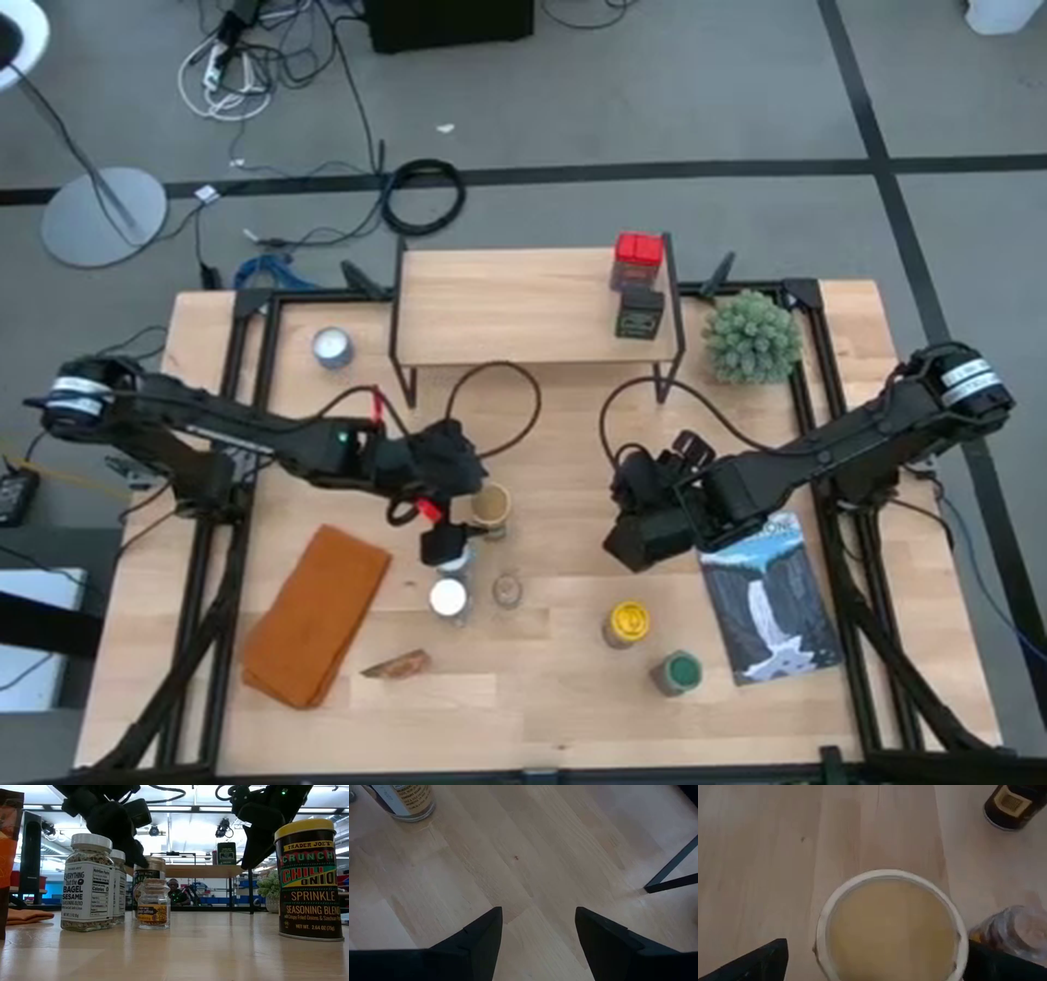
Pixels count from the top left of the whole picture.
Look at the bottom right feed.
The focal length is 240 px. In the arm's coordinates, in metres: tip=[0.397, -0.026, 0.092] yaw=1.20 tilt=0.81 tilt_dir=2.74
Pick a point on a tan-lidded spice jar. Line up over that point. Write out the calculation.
Tan-lidded spice jar: at (890, 942)
Spot straight below the gripper: (873, 949)
Error right in the image ≈ 0.004 m
Error up in the image ≈ -0.004 m
Image right, in the arm's axes = (cos(yaw), sin(yaw)) = (cos(1.20), sin(1.20)) = (0.362, 0.932)
Image up, in the arm's axes = (-sin(yaw), cos(yaw)) = (-0.932, 0.362)
Move = error right × image right + error up × image up = 0.004 × (0.362, 0.932) + (-0.004) × (-0.932, 0.362) = (0.005, 0.002) m
New position = tip + move = (0.397, -0.026) + (0.005, 0.002) = (0.402, -0.024) m
Distance to move = √(0.005² + 0.002²) = 0.005 m
Lined up before moving (within 0.02 m)? 0.005 < 0.02, so yes
